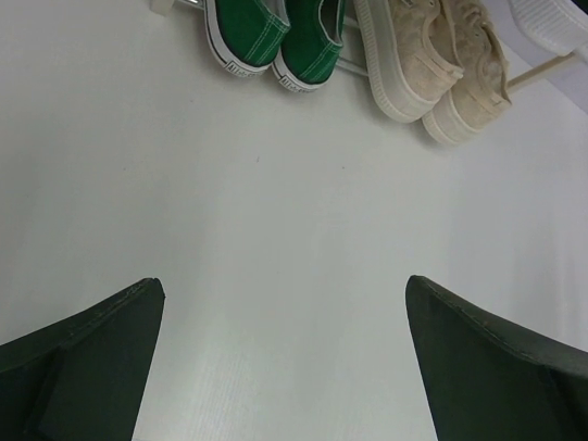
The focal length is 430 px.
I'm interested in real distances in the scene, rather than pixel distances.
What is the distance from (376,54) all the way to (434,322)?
17.40 inches

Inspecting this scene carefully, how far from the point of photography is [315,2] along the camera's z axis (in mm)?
409

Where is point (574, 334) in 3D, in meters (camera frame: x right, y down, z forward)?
(0.448, 0.182, 0.680)

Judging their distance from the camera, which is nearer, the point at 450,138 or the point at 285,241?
the point at 285,241

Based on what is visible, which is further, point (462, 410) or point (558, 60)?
point (558, 60)

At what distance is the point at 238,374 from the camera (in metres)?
0.376

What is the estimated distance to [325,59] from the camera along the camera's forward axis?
39.8 cm

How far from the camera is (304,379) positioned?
0.410 m

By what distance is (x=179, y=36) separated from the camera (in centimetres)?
42.1

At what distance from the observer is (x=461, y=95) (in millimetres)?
510

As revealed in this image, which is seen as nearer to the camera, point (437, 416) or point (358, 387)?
point (437, 416)

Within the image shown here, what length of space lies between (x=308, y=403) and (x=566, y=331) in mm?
493

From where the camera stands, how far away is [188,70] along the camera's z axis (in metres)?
0.418

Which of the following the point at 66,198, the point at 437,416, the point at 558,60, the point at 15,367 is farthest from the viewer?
the point at 558,60

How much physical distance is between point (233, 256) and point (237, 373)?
10.6cm

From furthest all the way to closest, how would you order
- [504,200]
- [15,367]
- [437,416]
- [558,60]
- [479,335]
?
[504,200], [558,60], [437,416], [479,335], [15,367]

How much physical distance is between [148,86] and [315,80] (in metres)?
0.162

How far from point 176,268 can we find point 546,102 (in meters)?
0.760

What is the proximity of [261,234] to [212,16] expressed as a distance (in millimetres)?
206

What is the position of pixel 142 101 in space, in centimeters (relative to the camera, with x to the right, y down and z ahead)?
(-13.8, -10.9, 38.6)

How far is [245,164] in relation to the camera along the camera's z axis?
42.8cm

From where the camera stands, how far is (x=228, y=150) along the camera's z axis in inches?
16.61

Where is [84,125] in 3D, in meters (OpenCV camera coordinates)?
(-0.178, -0.080, 0.354)
